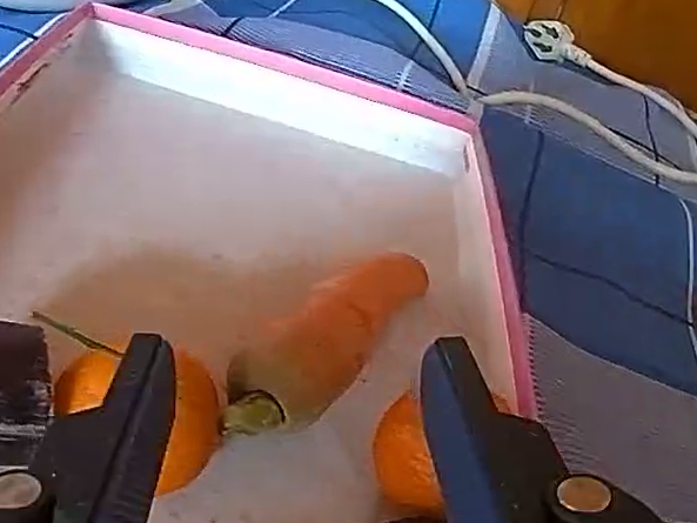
For the orange @ (81, 386) to be centred across the width of the image, it must move to the right.
In this photo, the way the orange @ (81, 386) must go, left or right, to reach the carrot is right.
